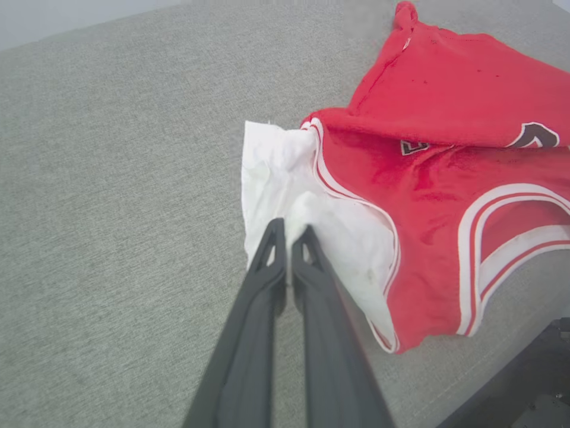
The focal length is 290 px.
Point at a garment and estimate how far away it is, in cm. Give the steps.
Pixel: (465, 152)
Edges: (369, 70), (553, 249)
Span in the image = √((553 − 369)² + (249 − 70)²) = 257 px
True span ≈ 22.6 cm
Distance = focal length × true span / span in the image = 290 × 22.6 / 257 = 25.5 cm
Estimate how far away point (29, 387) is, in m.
0.15
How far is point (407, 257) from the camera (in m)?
0.20
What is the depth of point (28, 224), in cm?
19.1
